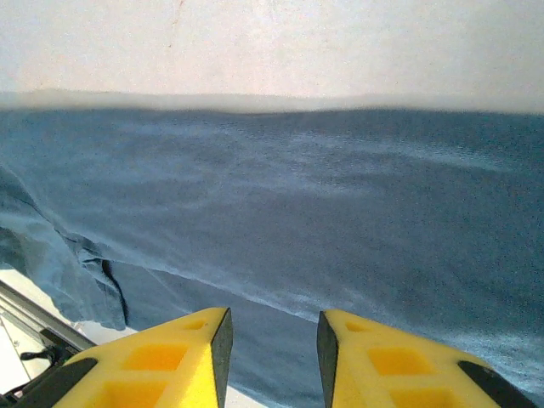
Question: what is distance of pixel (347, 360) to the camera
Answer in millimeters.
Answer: 63 mm.

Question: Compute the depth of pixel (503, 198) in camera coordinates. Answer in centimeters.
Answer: 11.6 cm.

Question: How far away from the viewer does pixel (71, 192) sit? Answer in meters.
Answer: 0.254 m.

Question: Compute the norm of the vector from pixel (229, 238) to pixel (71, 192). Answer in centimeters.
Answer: 14.4 cm.

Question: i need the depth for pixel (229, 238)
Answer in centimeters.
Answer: 19.6 cm.

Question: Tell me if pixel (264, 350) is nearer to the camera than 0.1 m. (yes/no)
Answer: No.

